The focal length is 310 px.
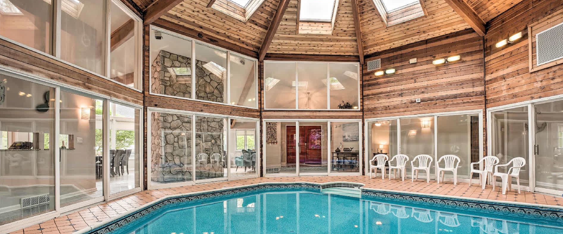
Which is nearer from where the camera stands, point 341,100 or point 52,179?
point 52,179

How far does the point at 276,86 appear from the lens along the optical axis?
1010cm

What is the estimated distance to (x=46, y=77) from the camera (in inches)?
175

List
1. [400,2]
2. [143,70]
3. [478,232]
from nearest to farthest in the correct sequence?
[478,232] < [143,70] < [400,2]

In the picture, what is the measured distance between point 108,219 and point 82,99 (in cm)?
215

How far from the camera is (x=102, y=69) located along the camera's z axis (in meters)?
5.77

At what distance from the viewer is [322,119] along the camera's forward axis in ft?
32.7

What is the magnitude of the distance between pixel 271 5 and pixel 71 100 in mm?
5207

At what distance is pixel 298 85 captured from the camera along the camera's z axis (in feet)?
33.3

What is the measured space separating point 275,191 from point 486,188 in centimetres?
493

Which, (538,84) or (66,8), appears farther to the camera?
(538,84)

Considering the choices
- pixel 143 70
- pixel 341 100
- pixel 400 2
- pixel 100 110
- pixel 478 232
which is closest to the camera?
pixel 478 232

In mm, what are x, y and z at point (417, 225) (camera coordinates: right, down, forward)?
(2167, 1731, 5021)

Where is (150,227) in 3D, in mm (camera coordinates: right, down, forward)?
(-2027, 1711, 4844)

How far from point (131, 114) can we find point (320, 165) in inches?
226

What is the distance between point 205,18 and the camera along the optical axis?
25.9 feet

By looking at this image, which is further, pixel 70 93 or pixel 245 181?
pixel 245 181

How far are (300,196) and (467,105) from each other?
192 inches

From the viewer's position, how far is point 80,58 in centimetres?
526

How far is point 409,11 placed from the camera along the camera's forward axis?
834cm

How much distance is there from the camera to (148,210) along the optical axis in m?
5.55

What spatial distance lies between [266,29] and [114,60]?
4.41m

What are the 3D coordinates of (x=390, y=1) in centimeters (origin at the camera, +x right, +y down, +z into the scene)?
(290, -307, 837)
